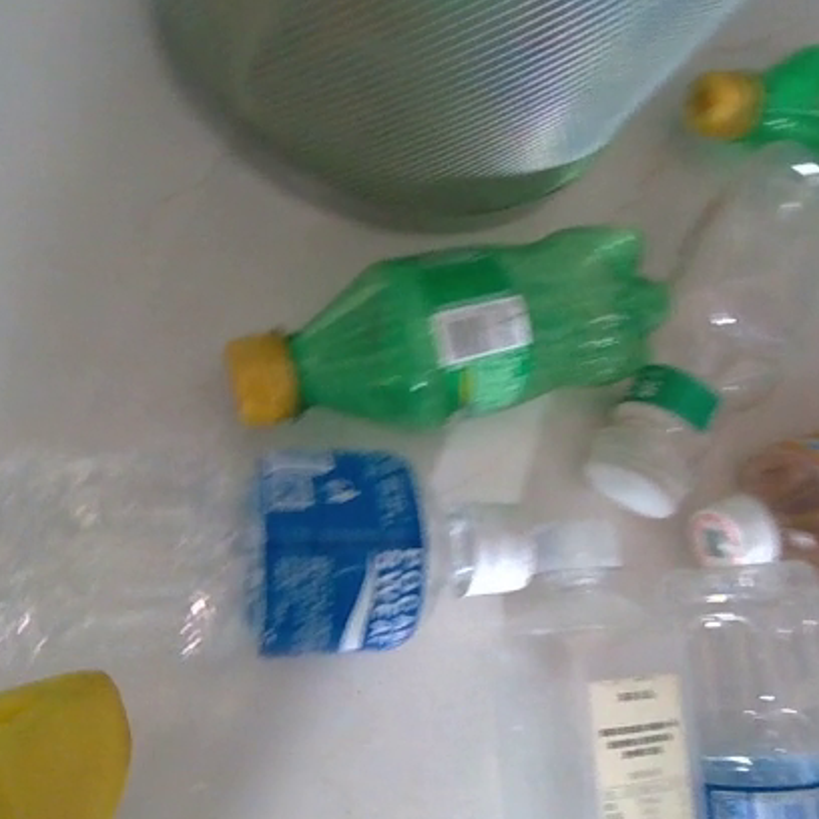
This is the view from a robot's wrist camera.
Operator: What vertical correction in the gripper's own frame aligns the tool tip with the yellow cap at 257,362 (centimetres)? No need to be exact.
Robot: down: 2 centimeters
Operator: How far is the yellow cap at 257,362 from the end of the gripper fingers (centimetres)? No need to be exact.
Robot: 18 centimeters
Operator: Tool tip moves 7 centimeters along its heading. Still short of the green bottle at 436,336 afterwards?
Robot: yes
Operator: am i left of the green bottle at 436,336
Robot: no
